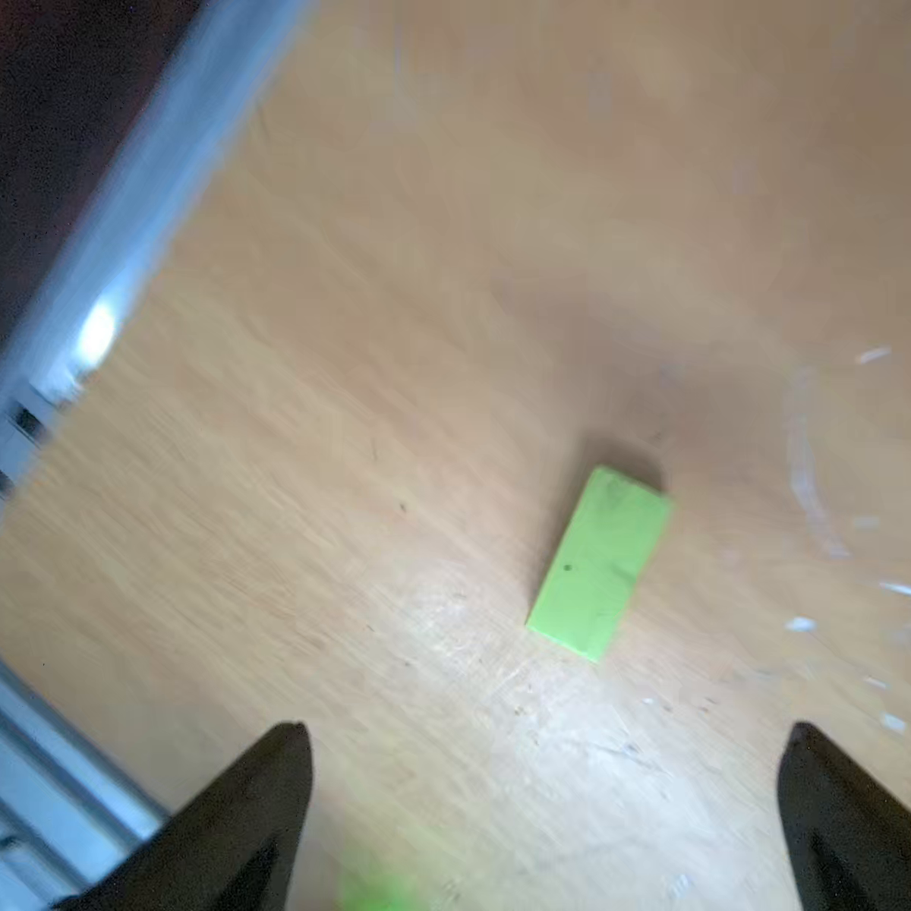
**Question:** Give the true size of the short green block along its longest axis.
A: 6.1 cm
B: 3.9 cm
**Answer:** A

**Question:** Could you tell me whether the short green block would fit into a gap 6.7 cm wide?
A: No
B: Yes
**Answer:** B

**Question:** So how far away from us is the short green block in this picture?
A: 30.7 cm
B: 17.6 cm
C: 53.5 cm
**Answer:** B

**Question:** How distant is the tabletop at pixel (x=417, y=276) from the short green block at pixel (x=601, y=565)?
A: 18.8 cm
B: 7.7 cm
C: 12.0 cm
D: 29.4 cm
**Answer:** C

